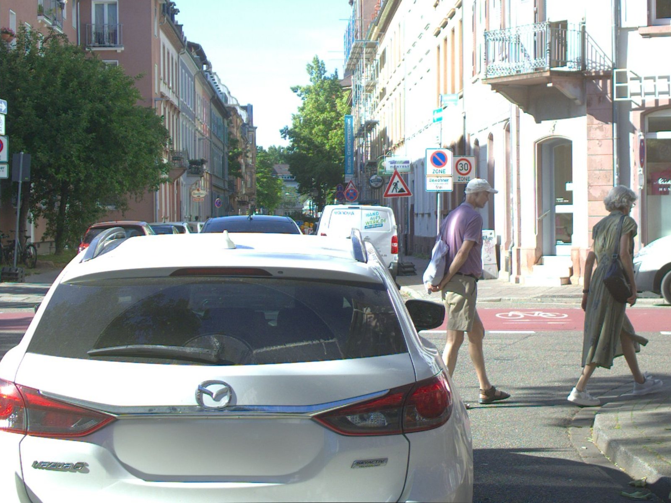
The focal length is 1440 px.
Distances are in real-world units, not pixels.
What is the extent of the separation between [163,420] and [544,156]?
2609 cm

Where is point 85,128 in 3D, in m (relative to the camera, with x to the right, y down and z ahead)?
(-7.18, -3.53, 41.31)

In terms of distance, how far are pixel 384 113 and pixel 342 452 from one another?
7403 cm

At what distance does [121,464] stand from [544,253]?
2595 cm

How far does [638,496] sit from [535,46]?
74.4 ft

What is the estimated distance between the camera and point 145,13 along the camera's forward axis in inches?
2676

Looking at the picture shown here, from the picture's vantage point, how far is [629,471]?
8.80 m

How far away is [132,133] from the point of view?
138ft

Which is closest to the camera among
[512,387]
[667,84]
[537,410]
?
[537,410]

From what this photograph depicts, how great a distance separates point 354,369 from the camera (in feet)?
15.1

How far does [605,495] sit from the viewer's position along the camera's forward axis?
8.04 meters

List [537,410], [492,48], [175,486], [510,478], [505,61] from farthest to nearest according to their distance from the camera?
[492,48], [505,61], [537,410], [510,478], [175,486]

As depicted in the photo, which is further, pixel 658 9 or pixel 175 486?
pixel 658 9

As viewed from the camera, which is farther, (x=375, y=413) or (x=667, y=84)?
(x=667, y=84)

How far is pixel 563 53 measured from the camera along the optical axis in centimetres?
2806

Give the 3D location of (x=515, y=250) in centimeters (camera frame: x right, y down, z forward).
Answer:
(414, -4, 3301)

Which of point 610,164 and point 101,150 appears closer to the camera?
point 610,164

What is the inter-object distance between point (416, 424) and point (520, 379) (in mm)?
8783

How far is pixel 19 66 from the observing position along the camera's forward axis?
41.0 metres

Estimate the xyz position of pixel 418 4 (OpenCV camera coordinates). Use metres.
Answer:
(3.43, -10.17, 59.51)

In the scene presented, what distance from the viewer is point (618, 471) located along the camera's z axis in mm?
8873

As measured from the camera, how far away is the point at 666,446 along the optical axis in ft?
29.8

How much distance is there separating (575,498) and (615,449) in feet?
4.71
